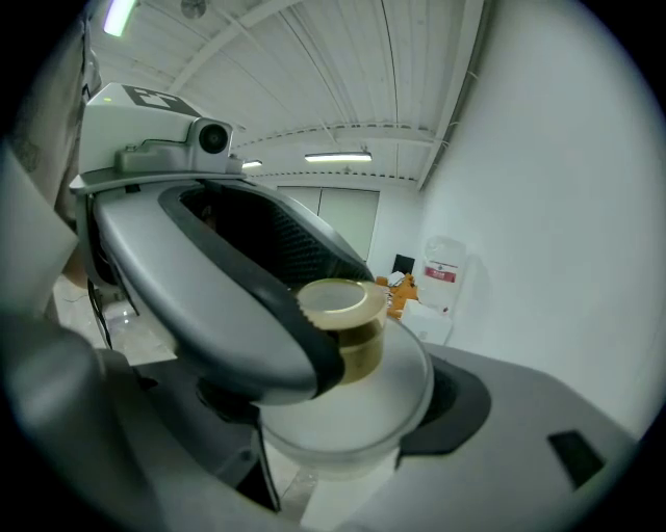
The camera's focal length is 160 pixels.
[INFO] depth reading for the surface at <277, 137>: 8 feet.
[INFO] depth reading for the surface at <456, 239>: 4 feet.
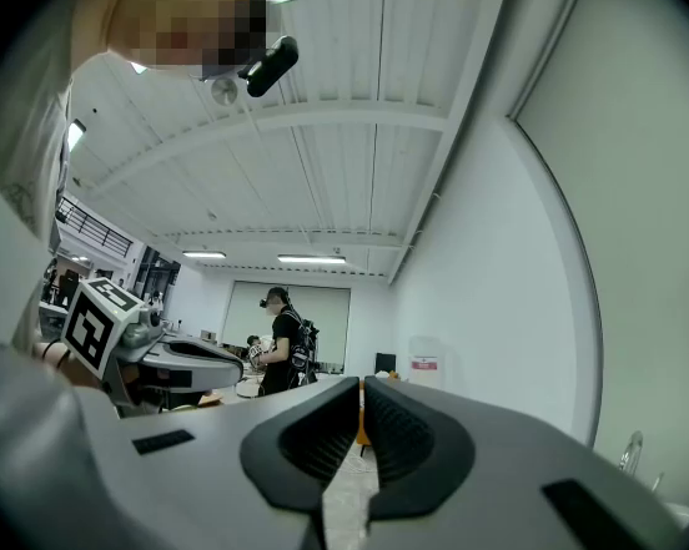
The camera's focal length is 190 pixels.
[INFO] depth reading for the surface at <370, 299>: 16 feet.
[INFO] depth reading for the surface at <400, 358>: 11 feet.
